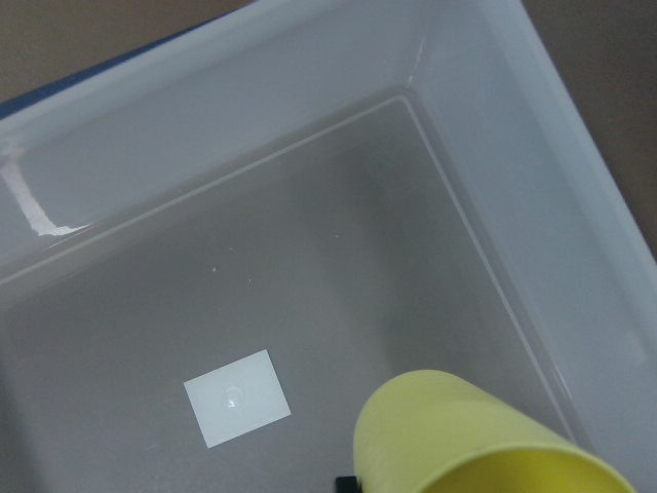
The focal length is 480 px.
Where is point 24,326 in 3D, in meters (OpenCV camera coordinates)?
(-0.156, 0.039, 0.243)

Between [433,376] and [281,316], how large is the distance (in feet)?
0.278

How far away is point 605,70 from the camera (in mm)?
250

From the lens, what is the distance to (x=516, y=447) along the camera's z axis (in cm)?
13.8

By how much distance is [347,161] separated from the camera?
9.73 inches

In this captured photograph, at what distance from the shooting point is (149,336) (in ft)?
0.793

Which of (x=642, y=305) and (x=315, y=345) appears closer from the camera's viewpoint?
(x=642, y=305)

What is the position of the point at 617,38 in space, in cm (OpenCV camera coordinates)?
(15.2, -11.1, 25.1)

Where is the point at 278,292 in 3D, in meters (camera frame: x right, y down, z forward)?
(-0.026, 0.022, 0.242)

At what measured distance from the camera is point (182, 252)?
0.245 m

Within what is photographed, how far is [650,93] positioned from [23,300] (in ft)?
1.123

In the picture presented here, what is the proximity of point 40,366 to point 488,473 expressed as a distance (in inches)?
8.51

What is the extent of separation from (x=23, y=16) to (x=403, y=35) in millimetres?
207

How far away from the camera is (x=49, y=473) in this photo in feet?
0.778

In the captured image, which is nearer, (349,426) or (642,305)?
(642,305)

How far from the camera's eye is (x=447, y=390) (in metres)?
0.167

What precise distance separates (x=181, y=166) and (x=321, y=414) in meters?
0.143

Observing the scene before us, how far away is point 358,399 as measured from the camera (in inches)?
9.34

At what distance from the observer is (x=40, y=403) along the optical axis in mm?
240

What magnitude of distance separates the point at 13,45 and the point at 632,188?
336 millimetres

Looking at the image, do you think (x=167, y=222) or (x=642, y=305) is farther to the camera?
(x=167, y=222)
